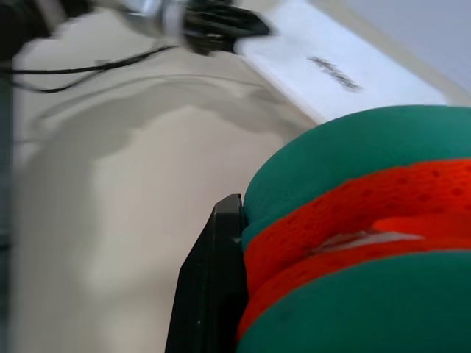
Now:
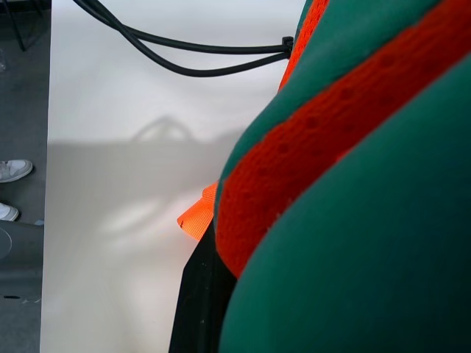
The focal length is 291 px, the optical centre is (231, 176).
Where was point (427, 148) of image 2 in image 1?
out of view
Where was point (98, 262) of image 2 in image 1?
[51, 322]
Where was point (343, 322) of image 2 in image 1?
out of view
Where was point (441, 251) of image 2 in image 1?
out of view
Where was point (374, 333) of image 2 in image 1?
out of view
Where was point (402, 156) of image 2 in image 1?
out of view
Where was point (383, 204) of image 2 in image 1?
out of view
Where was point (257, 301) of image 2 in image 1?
out of view
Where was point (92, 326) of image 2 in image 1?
out of view
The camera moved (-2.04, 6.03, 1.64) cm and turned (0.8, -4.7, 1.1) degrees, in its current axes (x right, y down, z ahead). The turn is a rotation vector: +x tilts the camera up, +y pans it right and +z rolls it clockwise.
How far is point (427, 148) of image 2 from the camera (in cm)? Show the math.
Match in image 1: out of view, so can't triangulate
Estimated depth: about 5.2 cm
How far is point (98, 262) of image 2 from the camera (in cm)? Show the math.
Match in image 1: (51, 322)
Lens distortion: small
With the camera's turn undone = (51, 322) rotated by (-0.8, 4.7, -1.1) degrees = (84, 323)
Parallax in y = 323 - 262 = 61 px
Pixels from centre = 323 - 176 = 147 px
Depth = (focal length * move down - pixels from centre * move ahead) / parallax = (291 * 6.03 - 147 * 1.64) / 61 = (1754.73 - 241.08) / 61 = 1513.65 / 61 = 24.8 cm
